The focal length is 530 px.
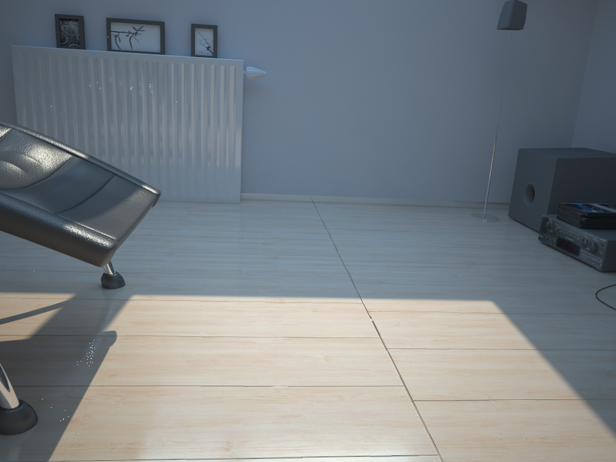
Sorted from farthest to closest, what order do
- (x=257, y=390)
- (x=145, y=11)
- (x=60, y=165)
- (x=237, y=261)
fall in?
(x=145, y=11) > (x=237, y=261) > (x=60, y=165) > (x=257, y=390)

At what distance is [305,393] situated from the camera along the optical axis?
4.01 feet

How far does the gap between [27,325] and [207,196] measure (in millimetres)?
1675

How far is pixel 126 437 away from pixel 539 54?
3.10 metres

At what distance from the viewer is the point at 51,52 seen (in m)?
2.79

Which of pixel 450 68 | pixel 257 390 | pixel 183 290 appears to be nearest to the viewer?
pixel 257 390

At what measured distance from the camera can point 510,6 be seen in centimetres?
278

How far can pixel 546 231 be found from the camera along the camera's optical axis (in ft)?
8.47

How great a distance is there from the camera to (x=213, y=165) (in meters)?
3.03

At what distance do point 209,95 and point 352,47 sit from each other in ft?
2.83

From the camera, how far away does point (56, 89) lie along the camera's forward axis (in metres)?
2.84

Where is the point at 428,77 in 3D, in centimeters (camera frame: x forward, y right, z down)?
(314, 71, -90)

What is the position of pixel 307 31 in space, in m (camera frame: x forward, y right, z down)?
(3.00, -0.01, -1.12)

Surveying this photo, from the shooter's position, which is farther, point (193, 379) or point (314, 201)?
point (314, 201)

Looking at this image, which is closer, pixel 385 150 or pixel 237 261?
pixel 237 261

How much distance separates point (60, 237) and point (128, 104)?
2.05m

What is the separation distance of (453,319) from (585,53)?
7.69ft

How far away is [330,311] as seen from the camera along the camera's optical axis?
66.1 inches

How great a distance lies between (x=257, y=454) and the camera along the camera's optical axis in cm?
101

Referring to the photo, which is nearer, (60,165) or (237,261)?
(60,165)

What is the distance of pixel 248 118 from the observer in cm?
310

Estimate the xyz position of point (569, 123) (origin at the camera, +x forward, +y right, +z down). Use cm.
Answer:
(329, 162, -66)

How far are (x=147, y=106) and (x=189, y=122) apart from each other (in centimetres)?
24
